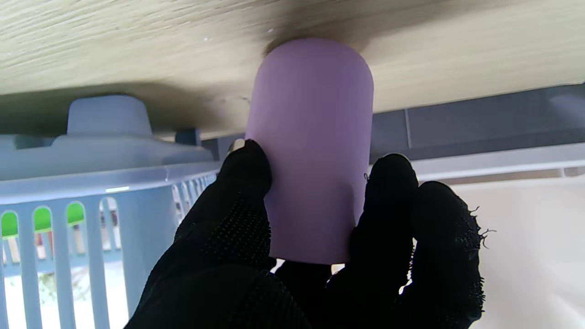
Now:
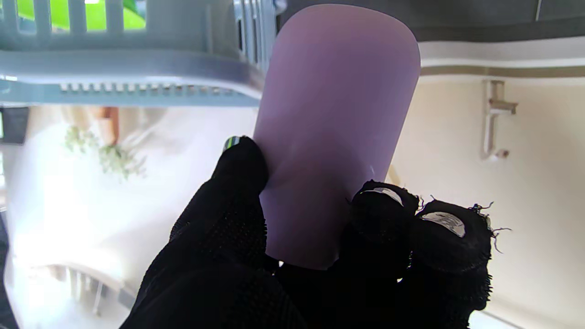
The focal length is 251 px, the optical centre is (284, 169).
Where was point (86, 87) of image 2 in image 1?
[29, 258]
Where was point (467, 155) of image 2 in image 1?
hidden
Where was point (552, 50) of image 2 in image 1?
[425, 170]
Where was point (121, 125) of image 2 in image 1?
hidden
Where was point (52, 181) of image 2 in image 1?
out of view
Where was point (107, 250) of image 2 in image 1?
out of view
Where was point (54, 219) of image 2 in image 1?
out of view
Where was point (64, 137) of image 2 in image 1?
out of view
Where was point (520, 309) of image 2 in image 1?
out of view
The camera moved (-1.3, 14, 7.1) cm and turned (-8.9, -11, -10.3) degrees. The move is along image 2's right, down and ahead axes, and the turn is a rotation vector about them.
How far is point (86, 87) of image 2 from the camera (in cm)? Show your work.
Same point in image 1: (29, 258)
Lens distortion: small
With the camera's turn undone = (29, 258) rotated by (8.9, 11, 10.3) degrees = (110, 172)
Disparity in y = 172 - 87 = 85 px
Pixels from centre = 172 - 169 = 3 px
Depth = (focal length · move down - pixels from centre · move ahead) / disparity = (251 · 14 - 3 · 7.1) / 85 = (3514 - 21.3) / 85 = 3492.7 / 85 = 41.1 cm
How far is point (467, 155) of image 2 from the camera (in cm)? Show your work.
Same point in image 1: hidden, so can't triangulate
Estimated depth ≈ 34.5 cm
